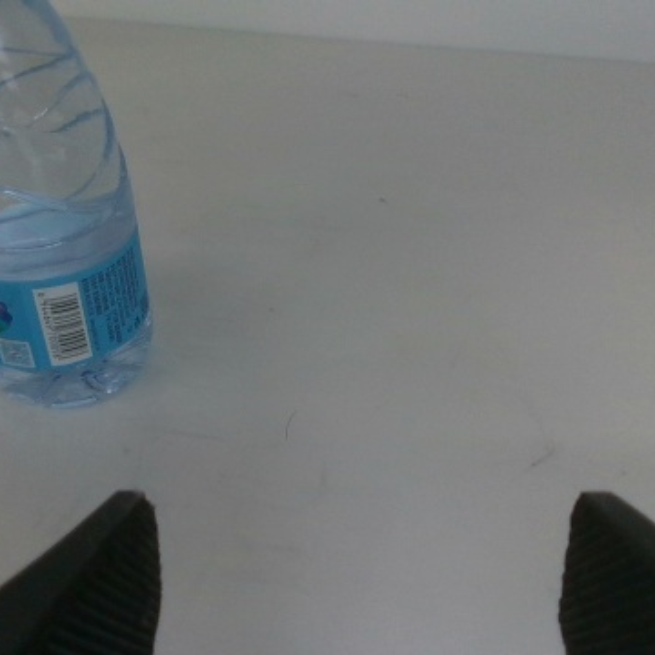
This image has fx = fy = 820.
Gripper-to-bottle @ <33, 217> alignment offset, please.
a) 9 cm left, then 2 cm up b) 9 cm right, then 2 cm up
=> a
